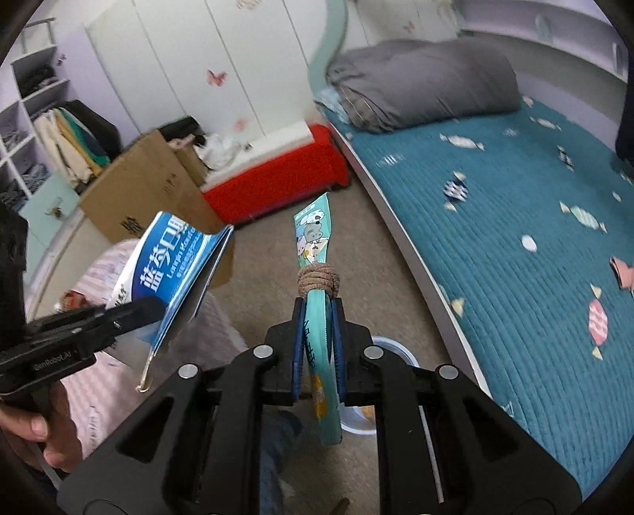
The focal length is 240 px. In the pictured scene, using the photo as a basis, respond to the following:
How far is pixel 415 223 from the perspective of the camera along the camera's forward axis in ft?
1.801

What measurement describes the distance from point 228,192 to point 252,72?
0.726 meters

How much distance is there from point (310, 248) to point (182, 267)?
9.5 centimetres

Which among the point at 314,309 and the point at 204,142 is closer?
the point at 314,309

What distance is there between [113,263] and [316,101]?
1.347m

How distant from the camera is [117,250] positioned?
0.374 m

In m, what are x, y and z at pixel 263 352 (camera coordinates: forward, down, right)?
(0.076, 0.037, -0.019)

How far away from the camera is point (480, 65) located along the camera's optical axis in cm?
63.3

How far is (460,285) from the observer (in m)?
0.404

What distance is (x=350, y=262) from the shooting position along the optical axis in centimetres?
106.7

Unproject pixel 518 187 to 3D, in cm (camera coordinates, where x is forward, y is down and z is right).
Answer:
(49.4, -15.6, 55.0)

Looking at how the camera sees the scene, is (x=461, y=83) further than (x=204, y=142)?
No

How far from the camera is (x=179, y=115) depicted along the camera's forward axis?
1.179m

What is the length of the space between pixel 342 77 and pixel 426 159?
2.011 feet

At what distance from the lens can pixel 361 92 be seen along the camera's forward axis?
2.599ft

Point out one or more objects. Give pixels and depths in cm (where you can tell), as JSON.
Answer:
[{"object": "thin teal packet", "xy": [315, 238], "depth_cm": 13.9}, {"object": "brown band", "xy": [318, 280]}]

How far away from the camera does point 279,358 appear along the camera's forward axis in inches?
3.03
